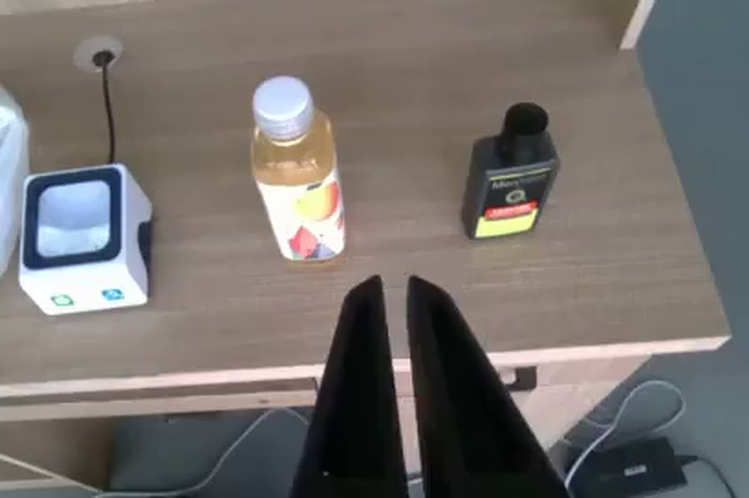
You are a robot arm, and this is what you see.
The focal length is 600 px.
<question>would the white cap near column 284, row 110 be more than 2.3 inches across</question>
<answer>no</answer>
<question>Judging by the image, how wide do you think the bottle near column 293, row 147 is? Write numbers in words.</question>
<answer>two inches</answer>
